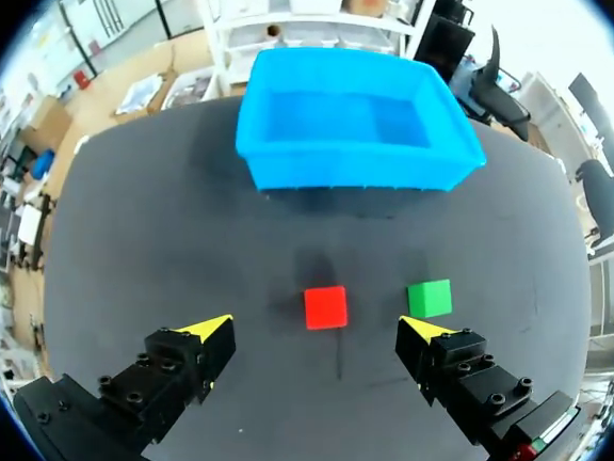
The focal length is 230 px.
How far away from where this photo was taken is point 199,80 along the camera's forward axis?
1.120m

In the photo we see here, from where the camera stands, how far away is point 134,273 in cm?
18.5

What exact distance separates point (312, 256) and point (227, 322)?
112 mm

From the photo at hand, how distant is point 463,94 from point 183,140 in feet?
6.115

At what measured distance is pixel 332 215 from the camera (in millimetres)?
214

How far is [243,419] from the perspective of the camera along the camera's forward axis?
0.150 meters

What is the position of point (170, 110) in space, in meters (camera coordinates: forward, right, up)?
(0.264, -0.213, 0.186)

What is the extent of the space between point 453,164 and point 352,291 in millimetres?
153

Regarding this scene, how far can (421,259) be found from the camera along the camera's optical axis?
0.202 m

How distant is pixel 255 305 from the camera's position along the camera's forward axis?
0.186 m

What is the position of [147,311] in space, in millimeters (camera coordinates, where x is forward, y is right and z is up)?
(174, -162, -79)

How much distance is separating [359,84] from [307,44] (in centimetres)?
107.8

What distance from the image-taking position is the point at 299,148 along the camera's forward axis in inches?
6.19

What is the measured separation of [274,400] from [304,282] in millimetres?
116

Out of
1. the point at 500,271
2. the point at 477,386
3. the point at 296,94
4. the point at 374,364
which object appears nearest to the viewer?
the point at 477,386

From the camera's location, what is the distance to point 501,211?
0.738 ft

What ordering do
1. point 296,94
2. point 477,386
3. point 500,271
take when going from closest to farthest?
1. point 477,386
2. point 500,271
3. point 296,94

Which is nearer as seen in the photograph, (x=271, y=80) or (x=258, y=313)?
(x=258, y=313)

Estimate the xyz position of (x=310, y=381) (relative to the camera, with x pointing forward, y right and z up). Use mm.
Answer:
(166, 2, -132)

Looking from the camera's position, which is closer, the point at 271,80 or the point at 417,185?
the point at 417,185

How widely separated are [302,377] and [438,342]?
0.492ft

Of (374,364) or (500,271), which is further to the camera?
(500,271)

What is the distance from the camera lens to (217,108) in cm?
26.1
